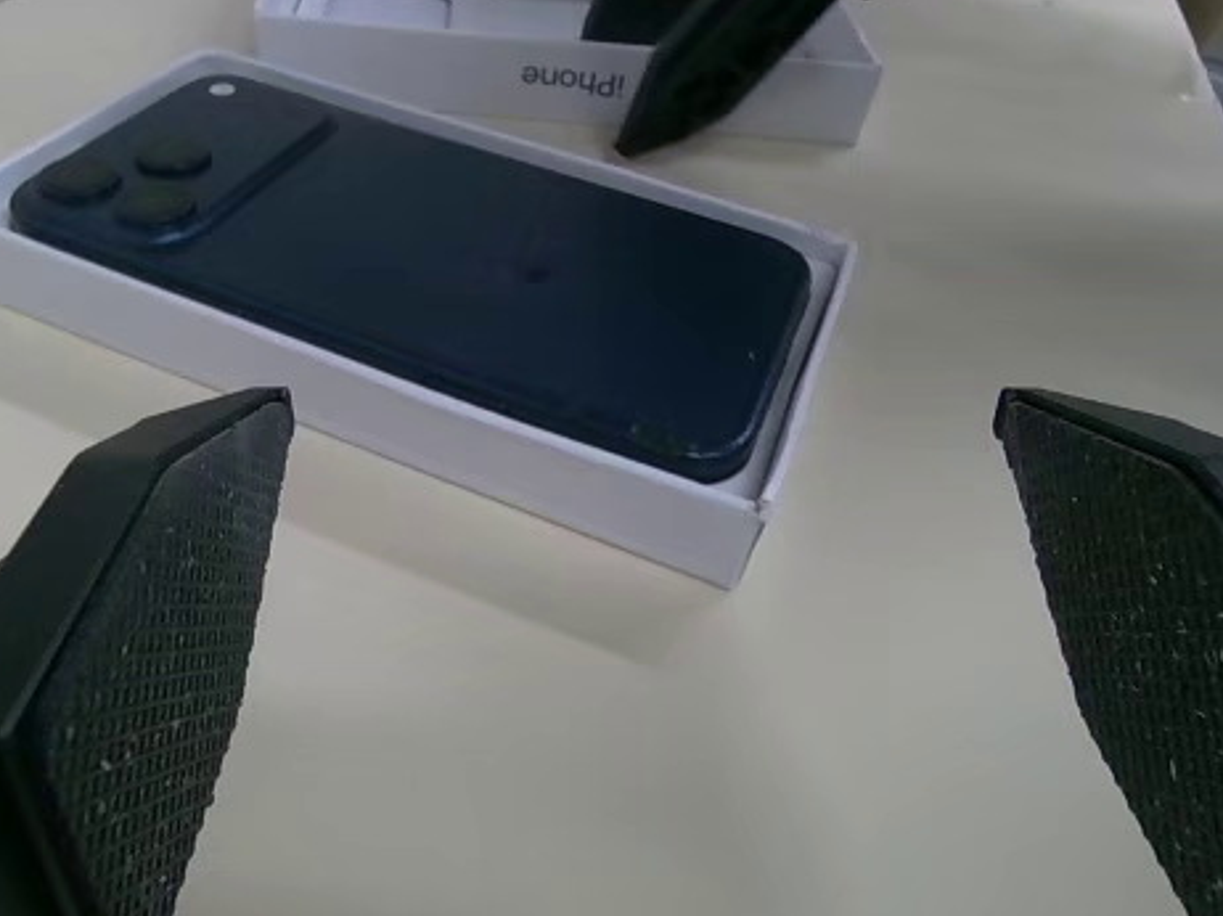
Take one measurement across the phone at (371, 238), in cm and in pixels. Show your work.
Actual size: about 15.1 cm
Edges: (88, 144), (782, 375)
Apparent size = sqrt((782 - 88)^2 + (375 - 144)^2) = 731 px
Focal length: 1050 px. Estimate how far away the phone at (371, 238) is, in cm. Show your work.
Depth = focal length * actual size / apparent size = 1050 * 15.1 / 731 = 21.7 cm
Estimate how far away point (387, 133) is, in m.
0.24
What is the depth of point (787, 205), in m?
0.28
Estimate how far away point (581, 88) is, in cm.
28.7
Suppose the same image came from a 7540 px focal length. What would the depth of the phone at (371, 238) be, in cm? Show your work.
Depth = focal length * actual size / apparent size = 7540 * 15.1 / 731 = 155.8 cm
